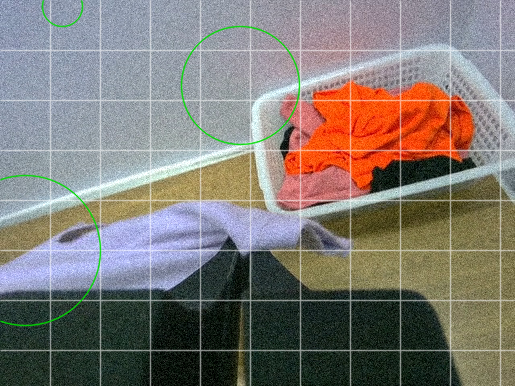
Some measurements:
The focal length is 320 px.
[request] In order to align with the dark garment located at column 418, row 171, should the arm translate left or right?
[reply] Right
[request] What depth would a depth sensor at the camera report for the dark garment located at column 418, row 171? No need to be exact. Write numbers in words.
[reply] Forty-three centimetres
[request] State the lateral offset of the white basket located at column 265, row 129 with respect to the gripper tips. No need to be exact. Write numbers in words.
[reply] Right: two centimetres
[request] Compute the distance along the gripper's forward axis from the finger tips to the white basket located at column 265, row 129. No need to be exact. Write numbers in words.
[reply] Thirty-six centimetres
